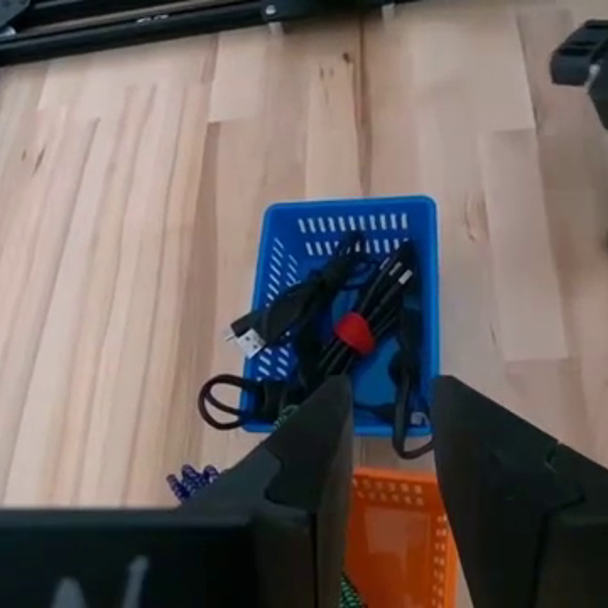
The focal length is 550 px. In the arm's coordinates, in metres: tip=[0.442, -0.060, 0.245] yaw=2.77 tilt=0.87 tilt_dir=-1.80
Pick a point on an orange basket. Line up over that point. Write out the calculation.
Orange basket: pixel (399, 549)
Going straight down, the gripper lands at: (433, 539)
Error right in the picture ~ -0.020 m
Error up in the picture ~ -0.004 m
Picture right, in the arm's axes = (cos(yaw), sin(yaw)) = (cos(2.77), sin(2.77)) = (-0.932, 0.363)
Picture up, in the arm's axes = (-sin(yaw), cos(yaw)) = (-0.363, -0.932)
Move = error right * picture right + error up * picture up = -0.020 * (-0.932, 0.363) + (-0.004) * (-0.363, -0.932) = (0.020, -0.004) m
Target = tip + move = (0.442, -0.060) + (0.020, -0.004) = (0.462, -0.064) m
Distance to move = sqrt(0.020**2 + (-0.004)**2) = 0.02040 m
Lined up before moving (within 0.02 m)? 0.02040 >= 0.02, so no
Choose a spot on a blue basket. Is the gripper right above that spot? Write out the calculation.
Blue basket: pixel (304, 227)
Going straight down, the gripper lands at: (433, 539)
Error right in the picture ~ -0.072 m
Error up in the picture ~ 0.198 m
Picture right, in the arm's axes = (cos(yaw), sin(yaw)) = (cos(2.77), sin(2.77)) = (-0.932, 0.363)
Picture up, in the arm's axes = (-sin(yaw), cos(yaw)) = (-0.363, -0.932)
Move = error right * picture right + error up * picture up = -0.072 * (-0.932, 0.363) + 0.198 * (-0.363, -0.932) = (-0.005, -0.211) m
Target = tip + move = (0.442, -0.060) + (-0.005, -0.211) = (0.437, -0.271) m
Distance to move = sqrt((-0.005)**2 + (-0.211)**2) = 0.211 m
Lined up (within 0.02 m)? 0.211 >= 0.02, so no
